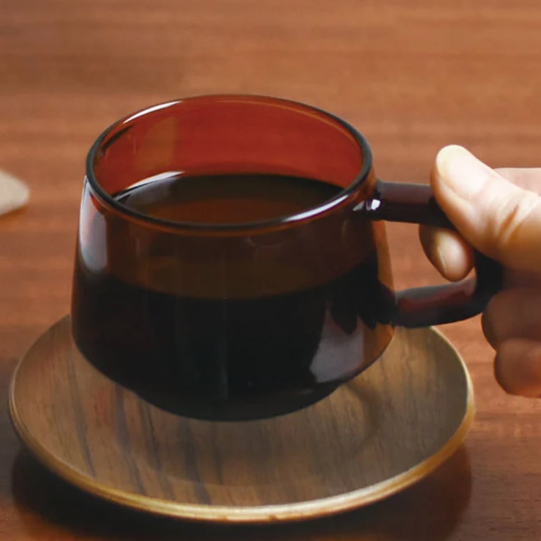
Check whether the mug handle at x=432, y=295 measures more than 0.04 metres from side to side. Yes or no?
No.
Is it the cup rim at x=230, y=227 or the mug handle at x=432, y=295 that's larger? Reply in plain English.
The cup rim is the bigger object.
From where this photo was taken, how far away is the mug handle at x=432, y=295? A rough figure will do. Reply in plain English.
Maybe 0.42 metres.
wondering how long the wooden saucer at x=245, y=454 is
A rough figure will do. Reply in plain English.
It comes to about 0.13 metres.
What's the actual width across the glass mug at x=244, y=256? A rough figure will do. Reply in plain English.
Probably around 0.12 metres.
